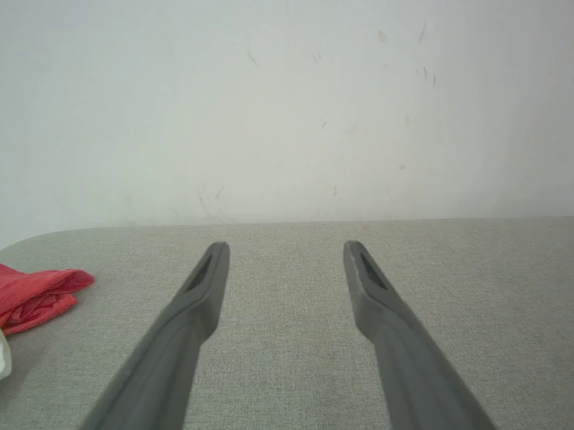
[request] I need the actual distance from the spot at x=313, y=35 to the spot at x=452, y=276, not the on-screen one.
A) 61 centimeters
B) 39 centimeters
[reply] B
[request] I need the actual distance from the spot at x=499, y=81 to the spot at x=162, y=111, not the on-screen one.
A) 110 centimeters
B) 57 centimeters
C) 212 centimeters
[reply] B
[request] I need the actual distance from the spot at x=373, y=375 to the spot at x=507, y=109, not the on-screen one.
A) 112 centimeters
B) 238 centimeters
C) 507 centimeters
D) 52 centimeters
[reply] D
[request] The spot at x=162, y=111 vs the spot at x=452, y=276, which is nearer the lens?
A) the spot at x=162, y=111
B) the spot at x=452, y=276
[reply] B
